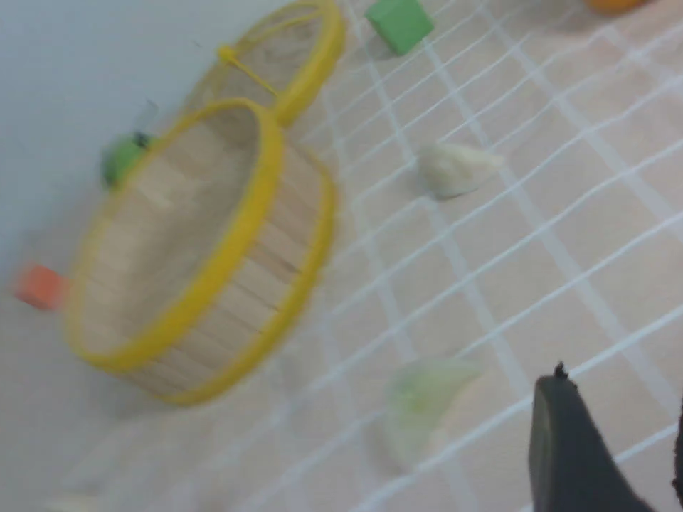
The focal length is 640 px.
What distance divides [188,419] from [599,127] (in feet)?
1.073

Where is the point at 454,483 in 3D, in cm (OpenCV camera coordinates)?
(5.0, 10.0, 28.0)

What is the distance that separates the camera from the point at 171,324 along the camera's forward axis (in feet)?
1.291

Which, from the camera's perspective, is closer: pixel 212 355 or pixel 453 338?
pixel 453 338

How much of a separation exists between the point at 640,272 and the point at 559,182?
3.08 inches

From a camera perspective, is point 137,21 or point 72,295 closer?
point 72,295

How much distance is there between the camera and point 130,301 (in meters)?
0.510

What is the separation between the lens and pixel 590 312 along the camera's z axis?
27.5 centimetres

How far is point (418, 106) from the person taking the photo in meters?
0.469

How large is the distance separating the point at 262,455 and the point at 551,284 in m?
0.202

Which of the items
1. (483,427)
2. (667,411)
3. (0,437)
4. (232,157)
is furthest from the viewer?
(0,437)

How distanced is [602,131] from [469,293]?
0.356ft

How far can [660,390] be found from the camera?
23.5 centimetres

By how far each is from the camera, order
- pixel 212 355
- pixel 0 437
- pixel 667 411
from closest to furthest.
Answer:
pixel 667 411 → pixel 212 355 → pixel 0 437

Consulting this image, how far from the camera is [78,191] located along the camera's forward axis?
88.1cm

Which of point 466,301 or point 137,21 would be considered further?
point 137,21

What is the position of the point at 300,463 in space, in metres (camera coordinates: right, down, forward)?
(-0.023, 0.116, 0.361)

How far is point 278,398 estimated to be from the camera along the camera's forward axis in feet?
1.321

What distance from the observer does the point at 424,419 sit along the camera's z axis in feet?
1.017

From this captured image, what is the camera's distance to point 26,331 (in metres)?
0.790

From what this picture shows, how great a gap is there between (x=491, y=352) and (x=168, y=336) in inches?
7.95

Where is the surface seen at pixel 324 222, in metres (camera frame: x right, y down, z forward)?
(-0.011, -0.022, 0.430)

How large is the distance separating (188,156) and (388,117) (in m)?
0.186
